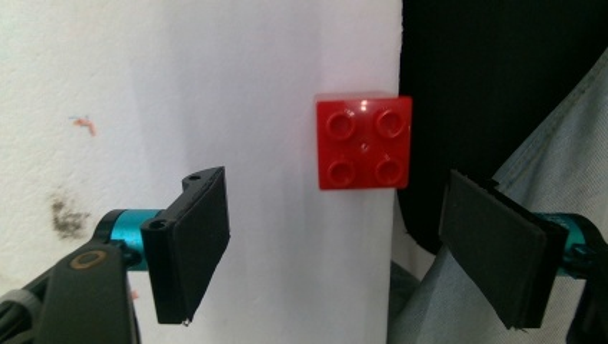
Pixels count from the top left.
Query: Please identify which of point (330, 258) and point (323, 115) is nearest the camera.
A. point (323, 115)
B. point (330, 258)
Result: A
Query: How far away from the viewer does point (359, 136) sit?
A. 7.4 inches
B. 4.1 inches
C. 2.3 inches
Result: B
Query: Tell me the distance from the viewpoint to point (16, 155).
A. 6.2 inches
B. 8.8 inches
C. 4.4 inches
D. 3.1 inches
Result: A
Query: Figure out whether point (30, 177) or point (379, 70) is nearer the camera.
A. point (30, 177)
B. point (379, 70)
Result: B
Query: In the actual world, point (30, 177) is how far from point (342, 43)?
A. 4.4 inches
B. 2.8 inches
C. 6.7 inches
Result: C
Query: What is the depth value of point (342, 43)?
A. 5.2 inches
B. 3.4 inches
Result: A
